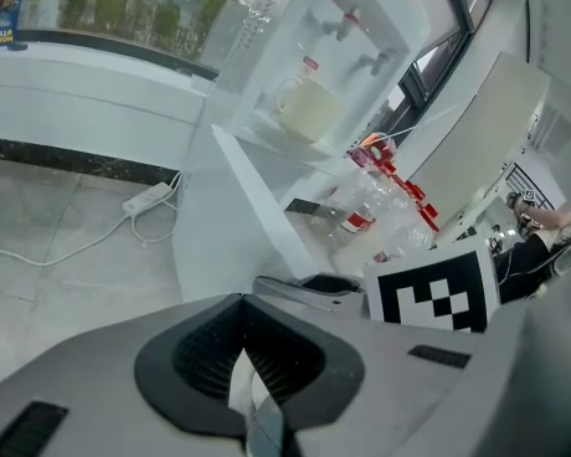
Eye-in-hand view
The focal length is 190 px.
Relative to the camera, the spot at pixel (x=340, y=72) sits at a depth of 30 cm.
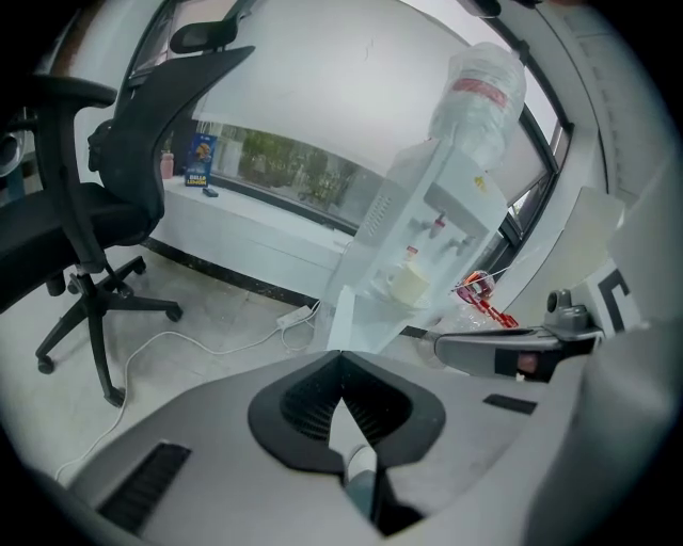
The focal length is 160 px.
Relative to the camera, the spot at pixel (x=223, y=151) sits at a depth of 74 cm.
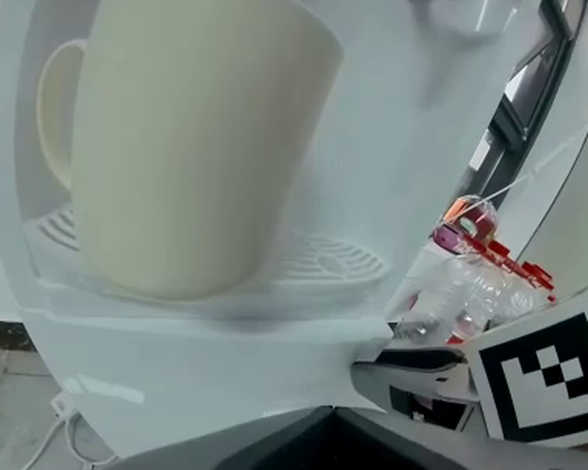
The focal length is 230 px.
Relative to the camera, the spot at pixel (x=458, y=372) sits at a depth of 11 cm.
